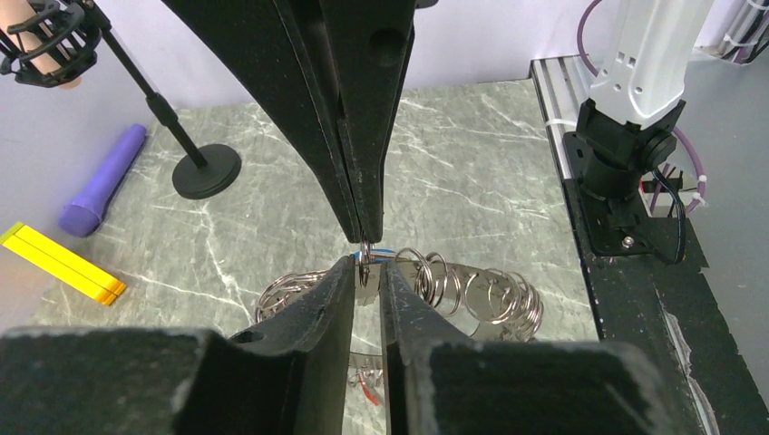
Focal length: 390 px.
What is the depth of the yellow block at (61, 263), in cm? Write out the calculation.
Real size ≈ 3.4 cm
Endpoints: (54, 276), (69, 251)
Apparent size = sqrt((69 - 54)^2 + (276 - 251)^2) = 29 px
Depth = focal length * real size / apparent size = 390 * 3.4 / 29 = 45.7 cm
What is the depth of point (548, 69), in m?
0.653
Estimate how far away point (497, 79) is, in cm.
70.4
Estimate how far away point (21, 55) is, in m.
0.367
